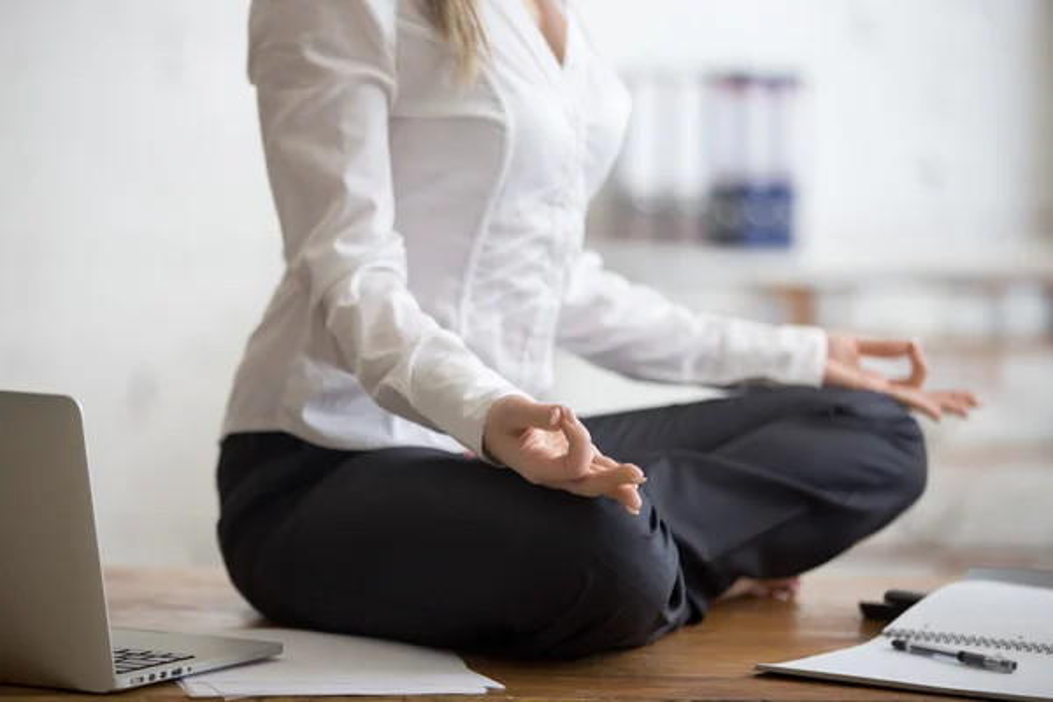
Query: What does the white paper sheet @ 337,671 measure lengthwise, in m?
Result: 0.30
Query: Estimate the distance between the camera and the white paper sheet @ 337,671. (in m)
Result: 2.26
